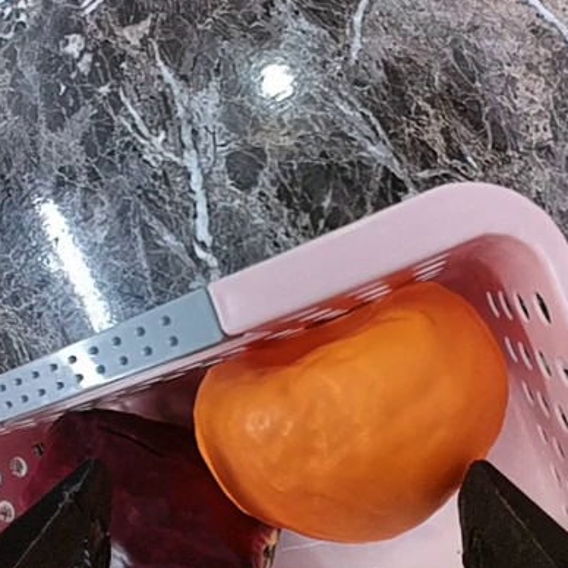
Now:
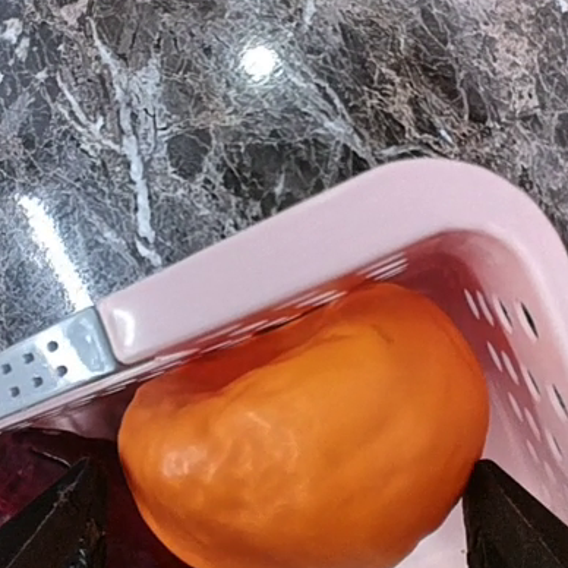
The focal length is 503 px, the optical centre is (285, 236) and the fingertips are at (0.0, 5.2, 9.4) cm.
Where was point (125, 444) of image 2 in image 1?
[205, 411]
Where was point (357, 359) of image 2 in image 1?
[410, 335]
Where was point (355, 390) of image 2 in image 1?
[407, 359]
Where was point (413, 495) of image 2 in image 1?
[449, 446]
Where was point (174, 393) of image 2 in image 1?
[251, 367]
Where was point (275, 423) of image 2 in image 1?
[345, 385]
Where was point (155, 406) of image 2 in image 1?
[236, 377]
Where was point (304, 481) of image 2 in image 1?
[366, 430]
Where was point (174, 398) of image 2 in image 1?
[254, 370]
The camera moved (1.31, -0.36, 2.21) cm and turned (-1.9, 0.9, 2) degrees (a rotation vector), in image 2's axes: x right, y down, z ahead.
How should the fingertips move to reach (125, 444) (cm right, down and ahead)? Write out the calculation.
Match in image 1: (205, 411)
Lens distortion: too large to triangulate
Depth ≈ 8.7 cm
Right of the camera ≈ -3.1 cm
Down from the camera ≈ 4.0 cm
Offset = (right, down, depth) − fingertips = (-3.1, 4.0, 8.7) − (0.0, 5.2, 9.4) = (-3.1, -1.2, -0.7) cm
Between the fingers? maybe
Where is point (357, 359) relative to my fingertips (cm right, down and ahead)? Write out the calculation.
Match in image 1: (410, 335)
Lens distortion: small
With the camera's turn undone = (410, 335) rotated by (1.9, -0.9, -2) degrees = (404, 313)
Parallax in x = 404 − 357 = 47 px
Pixels from centre = 404 − 285 = 119 px
Depth = (focal length × move right − pixels from centre × move ahead) / parallax = (503 × 1.31 − 119 × 2.21) / 47 = (658.93 − 262.99) / 47 = 395.94 / 47 = 8.4 cm
Right of the camera = (x − centre x) × depth / focal length = (357 − 285) × 8.4 / 503 = 1.2 cm
Down from the camera = (y − centre y) × depth / focal length = (359 − 236) × 8.4 / 503 = 2.1 cm
Offset = (right, down, depth) − fingertips = (1.2, 2.1, 8.4) − (0.0, 5.2, 9.4) = (1.2, -3.1, -1.0) cm
Between the fingers? no
